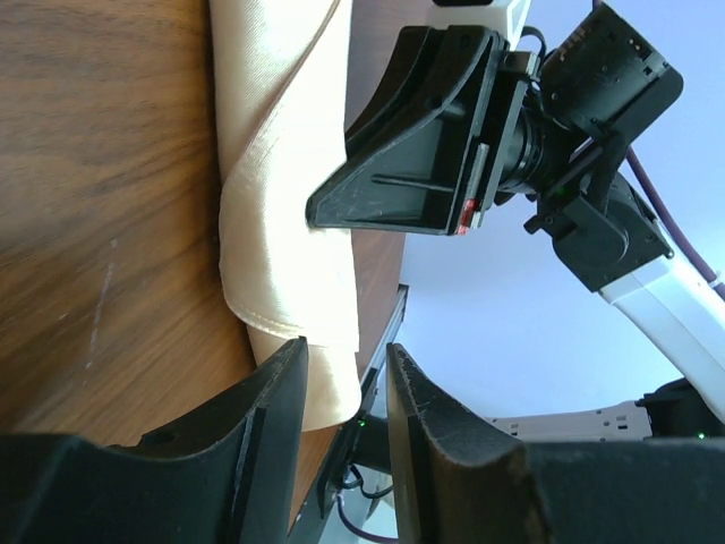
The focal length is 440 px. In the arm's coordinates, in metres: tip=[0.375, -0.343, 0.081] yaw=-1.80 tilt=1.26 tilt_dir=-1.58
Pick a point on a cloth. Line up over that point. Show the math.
Cloth: pixel (280, 50)
Where the gripper would land: (172, 306)
Offset right in the picture ≈ 0.050 m
Offset up in the picture ≈ 0.080 m
Picture right, in the arm's axes = (cos(yaw), sin(yaw)) = (cos(-1.80), sin(-1.80)) = (-0.227, -0.974)
Picture up, in the arm's axes = (-sin(yaw), cos(yaw)) = (0.974, -0.227)
Move = offset right × picture right + offset up × picture up = 0.050 × (-0.227, -0.974) + 0.080 × (0.974, -0.227) = (0.067, -0.067) m
New position = tip + move = (0.375, -0.343) + (0.067, -0.067) = (0.442, -0.410) m
Distance to move = √(0.067² + (-0.067)²) = 0.095 m
Already lined up (within 0.02 m)? 0.095 ≥ 0.02, so no
